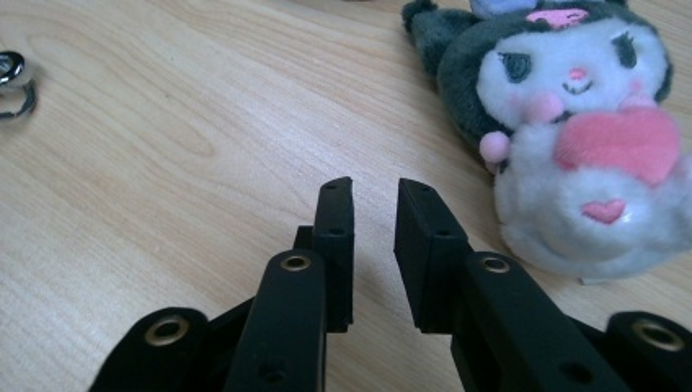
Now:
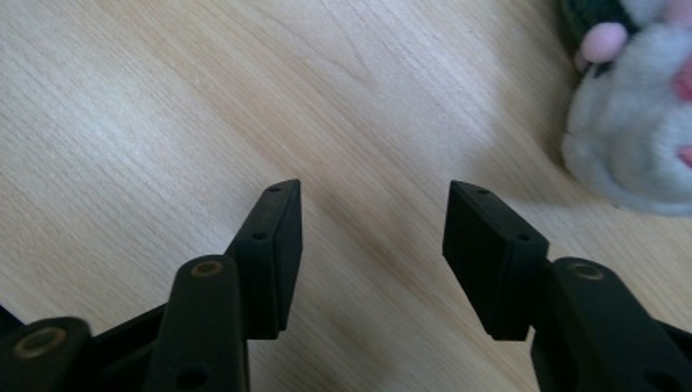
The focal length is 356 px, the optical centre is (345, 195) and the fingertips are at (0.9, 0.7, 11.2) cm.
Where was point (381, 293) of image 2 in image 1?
out of view
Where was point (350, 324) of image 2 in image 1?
out of view
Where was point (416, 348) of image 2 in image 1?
out of view
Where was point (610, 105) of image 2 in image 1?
[519, 190]
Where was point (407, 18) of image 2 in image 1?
[338, 163]
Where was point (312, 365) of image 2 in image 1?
out of view
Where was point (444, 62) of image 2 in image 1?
[379, 191]
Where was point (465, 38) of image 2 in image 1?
[391, 168]
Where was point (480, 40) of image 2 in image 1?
[404, 167]
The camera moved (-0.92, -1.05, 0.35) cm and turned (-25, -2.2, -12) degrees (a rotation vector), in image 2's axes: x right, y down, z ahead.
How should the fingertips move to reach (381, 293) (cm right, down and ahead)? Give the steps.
In image 1: out of view, so can't triangulate
Depth by eye: about 12.0 cm
Right of the camera = (x - centre x) * depth / focal length = (381 - 345) * 12.0 / 356 = 1.2 cm
Down from the camera = (y - centre y) * depth / focal length = (293 - 195) * 12.0 / 356 = 3.3 cm
Offset = (right, down, depth) - fingertips = (1.2, 3.3, 12.0) - (0.9, 0.7, 11.2) = (0.3, 2.6, 0.8) cm
Between the fingers? no
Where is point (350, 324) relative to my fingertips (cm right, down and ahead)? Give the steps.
In image 1: out of view, so can't triangulate
Depth by eye: about 12.0 cm
Right of the camera = (x - centre x) * depth / focal length = (350 - 345) * 12.0 / 356 = 0.2 cm
Down from the camera = (y - centre y) * depth / focal length = (324 - 195) * 12.0 / 356 = 4.3 cm
Offset = (right, down, depth) - fingertips = (0.2, 4.3, 12.0) - (0.9, 0.7, 11.2) = (-0.7, 3.6, 0.8) cm
Between the fingers? no
